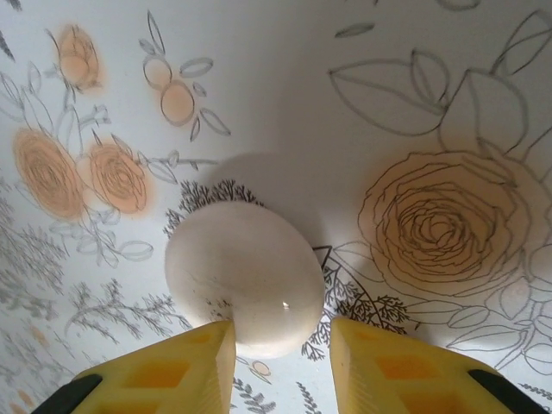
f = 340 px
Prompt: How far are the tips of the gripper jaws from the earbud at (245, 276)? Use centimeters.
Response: 2.2 centimeters

